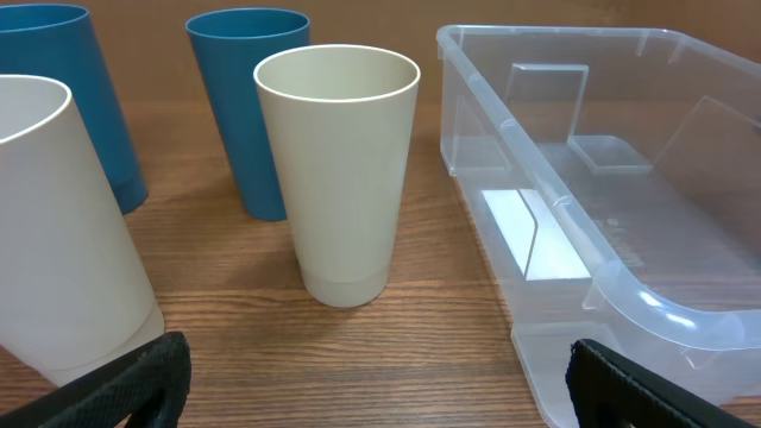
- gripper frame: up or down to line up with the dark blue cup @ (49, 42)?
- up
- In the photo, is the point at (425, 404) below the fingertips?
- yes
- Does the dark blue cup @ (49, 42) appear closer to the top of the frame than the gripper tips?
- yes
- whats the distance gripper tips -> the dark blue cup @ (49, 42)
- 31.7 centimeters
